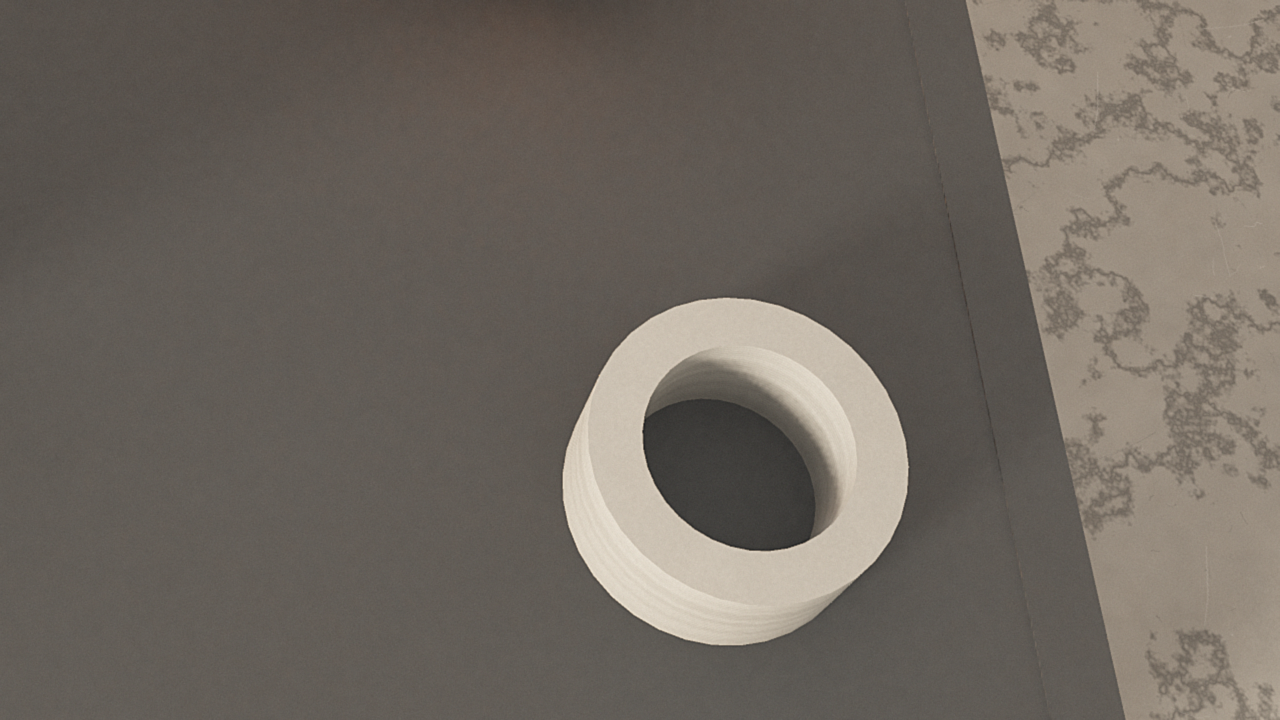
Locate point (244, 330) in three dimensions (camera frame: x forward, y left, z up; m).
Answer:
(0.249, 0.059, 0.004)

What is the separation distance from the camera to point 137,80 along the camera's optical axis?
26.4 centimetres

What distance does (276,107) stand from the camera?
0.268 metres

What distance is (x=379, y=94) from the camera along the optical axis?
27.3 centimetres

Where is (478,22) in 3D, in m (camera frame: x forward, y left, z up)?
(0.284, 0.028, 0.057)

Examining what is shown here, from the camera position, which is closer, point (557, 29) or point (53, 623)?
point (53, 623)

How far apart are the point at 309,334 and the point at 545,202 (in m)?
0.045

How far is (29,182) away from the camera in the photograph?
0.827ft

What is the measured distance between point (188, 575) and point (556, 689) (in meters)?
0.054

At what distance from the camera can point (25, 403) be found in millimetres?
237

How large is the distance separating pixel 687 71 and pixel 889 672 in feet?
0.357

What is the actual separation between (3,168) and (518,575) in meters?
0.100

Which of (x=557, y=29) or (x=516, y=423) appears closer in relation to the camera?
(x=516, y=423)

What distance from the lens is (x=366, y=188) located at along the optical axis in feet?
0.869

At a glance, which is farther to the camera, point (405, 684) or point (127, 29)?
point (127, 29)

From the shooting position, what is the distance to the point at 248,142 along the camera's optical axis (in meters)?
0.264

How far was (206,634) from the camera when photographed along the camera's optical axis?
0.228 meters

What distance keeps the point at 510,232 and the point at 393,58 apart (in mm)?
37

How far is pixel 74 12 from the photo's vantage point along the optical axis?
0.875 ft

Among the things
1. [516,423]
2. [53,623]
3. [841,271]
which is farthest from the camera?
[841,271]

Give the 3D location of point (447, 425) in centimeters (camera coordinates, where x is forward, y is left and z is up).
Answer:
(25.0, 2.9, -1.0)

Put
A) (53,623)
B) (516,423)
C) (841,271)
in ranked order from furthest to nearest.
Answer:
(841,271) → (516,423) → (53,623)

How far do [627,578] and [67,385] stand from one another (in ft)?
0.279
